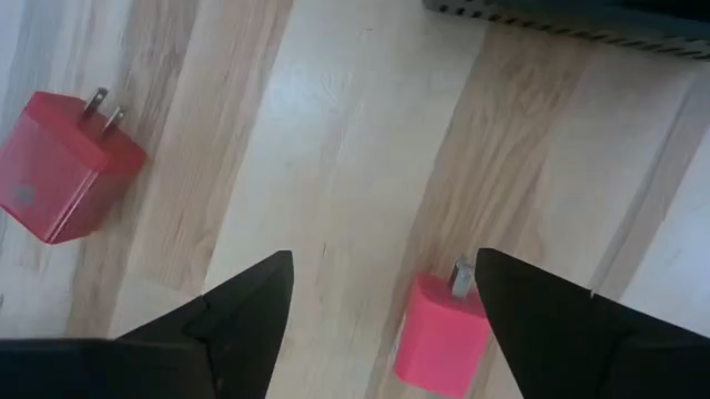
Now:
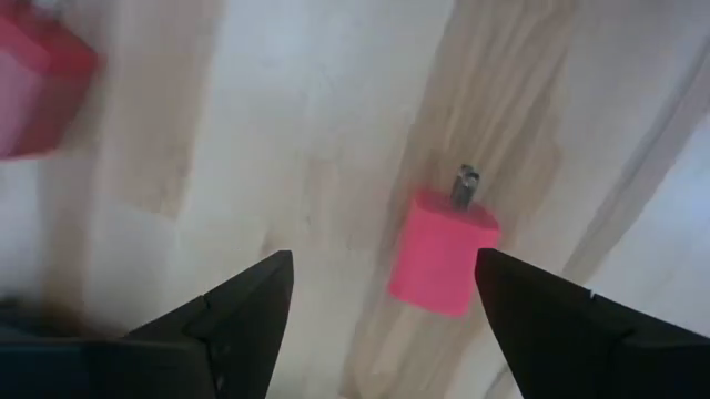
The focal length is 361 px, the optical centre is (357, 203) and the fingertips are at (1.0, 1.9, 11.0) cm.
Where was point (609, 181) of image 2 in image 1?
[589, 271]
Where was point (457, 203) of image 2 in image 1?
[456, 290]
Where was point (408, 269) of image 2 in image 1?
[413, 352]
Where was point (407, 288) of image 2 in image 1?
[412, 368]
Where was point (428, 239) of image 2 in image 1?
[431, 324]
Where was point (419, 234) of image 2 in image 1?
[422, 316]
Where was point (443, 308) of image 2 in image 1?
[446, 390]
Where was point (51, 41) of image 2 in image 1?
[109, 144]
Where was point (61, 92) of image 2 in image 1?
[111, 184]
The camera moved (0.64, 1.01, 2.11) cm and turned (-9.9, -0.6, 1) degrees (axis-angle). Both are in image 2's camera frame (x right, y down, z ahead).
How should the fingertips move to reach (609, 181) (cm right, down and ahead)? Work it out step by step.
Same point in image 1: (589, 271)
Lens distortion: small
Without the rotation = (589, 271) rotated by (9.9, 0.6, -1) degrees = (591, 204)
Disparity in y = 204 - 181 = 23 px
Pixels from centre = 204 - 203 = 1 px
Depth = (focal length * move down - pixels from centre * move ahead) / disparity = (361 * 1.01 - 1 * 2.11) / 23 = (364.61 - 2.11) / 23 = 362.5 / 23 = 15.8 cm
Right of the camera: about 11.2 cm
Down from the camera: about -1.0 cm
From the fingertips = (right, down, depth) - fingertips = (11.2, -1.0, 15.8) - (1.0, 1.9, 11.0) = (10.2, -2.9, 4.8) cm
Between the fingers? no
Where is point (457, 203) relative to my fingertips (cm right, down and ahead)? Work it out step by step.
Same point in image 1: (456, 290)
Lens distortion: small
Without the rotation = (456, 290) rotated by (9.9, 0.6, -1) degrees = (458, 224)
Disparity in y = 224 - 203 = 21 px
Pixels from centre = 224 - 203 = 21 px
Depth = (focal length * move down - pixels from centre * move ahead) / disparity = (361 * 1.01 - 21 * 2.11) / 21 = (364.61 - 44.31) / 21 = 320.3 / 21 = 15.3 cm
Right of the camera = (x - centre x) * depth / focal length = (457 - 357) * 15.3 / 361 = 4.2 cm
Down from the camera = (y - centre y) * depth / focal length = (203 - 203) * 15.3 / 361 = 0.0 cm
From the fingertips = (right, down, depth) - fingertips = (4.2, 0.0, 15.3) - (1.0, 1.9, 11.0) = (3.2, -1.9, 4.3) cm
Between the fingers? no
